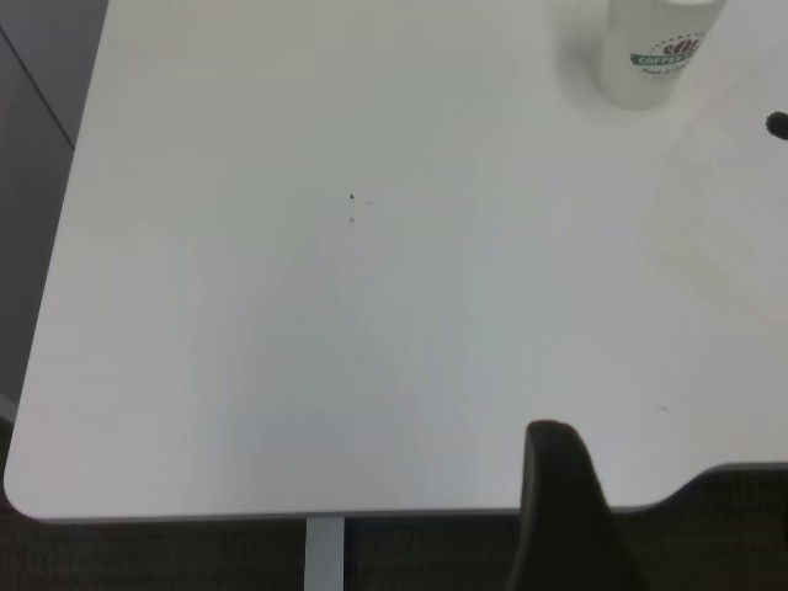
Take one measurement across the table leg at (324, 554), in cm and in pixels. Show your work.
Actual span ≈ 5.8 cm
Edge pixels: (305, 554), (342, 554)
Apparent span = 342 - 305 = 37 px
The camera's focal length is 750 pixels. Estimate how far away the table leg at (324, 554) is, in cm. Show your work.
Distance from the camera = focal length · actual span / apparent span = 750 · 5.8 / 37 = 117.6 cm
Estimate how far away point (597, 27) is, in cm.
63.3
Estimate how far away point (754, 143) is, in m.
0.577
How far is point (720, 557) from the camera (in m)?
1.191
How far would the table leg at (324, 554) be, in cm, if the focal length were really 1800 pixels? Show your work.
Distance from the camera = focal length · actual span / apparent span = 1800 · 5.8 / 37 = 282.2 cm
